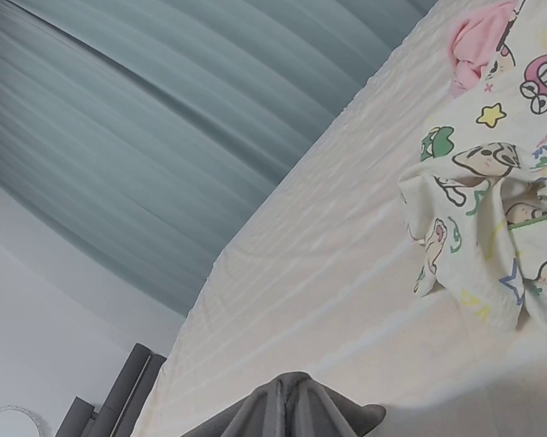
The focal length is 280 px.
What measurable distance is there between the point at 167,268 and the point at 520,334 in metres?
2.339

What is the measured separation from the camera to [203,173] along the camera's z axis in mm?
1666

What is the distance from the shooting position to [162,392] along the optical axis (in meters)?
0.789

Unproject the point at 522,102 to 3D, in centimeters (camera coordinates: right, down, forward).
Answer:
(17.1, -8.4, 14.8)

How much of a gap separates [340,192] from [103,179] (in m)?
1.865

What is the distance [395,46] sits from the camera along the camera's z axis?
1.114 m

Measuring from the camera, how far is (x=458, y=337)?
154mm

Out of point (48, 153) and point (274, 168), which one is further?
point (48, 153)

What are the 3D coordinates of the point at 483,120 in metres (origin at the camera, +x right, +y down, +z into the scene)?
(0.156, -0.076, 0.176)

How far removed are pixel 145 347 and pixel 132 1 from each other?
2447 millimetres

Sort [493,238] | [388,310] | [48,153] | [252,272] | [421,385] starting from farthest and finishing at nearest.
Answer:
[48,153]
[252,272]
[388,310]
[421,385]
[493,238]

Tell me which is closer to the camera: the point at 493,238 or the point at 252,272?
the point at 493,238

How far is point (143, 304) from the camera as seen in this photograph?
2.374m

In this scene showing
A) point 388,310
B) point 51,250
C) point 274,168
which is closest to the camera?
point 388,310

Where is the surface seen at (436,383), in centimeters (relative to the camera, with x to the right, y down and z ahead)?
(10.5, 10.5, 14.7)

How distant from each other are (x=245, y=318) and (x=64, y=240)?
8.272 ft

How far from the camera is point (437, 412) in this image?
0.434 ft

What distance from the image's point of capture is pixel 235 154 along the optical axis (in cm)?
155.5

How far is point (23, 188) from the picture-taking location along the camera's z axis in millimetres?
1963

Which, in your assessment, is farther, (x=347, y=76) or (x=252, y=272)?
(x=347, y=76)

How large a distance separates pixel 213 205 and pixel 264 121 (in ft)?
2.125

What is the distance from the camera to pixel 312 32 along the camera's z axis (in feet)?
3.776

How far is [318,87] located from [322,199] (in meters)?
0.920
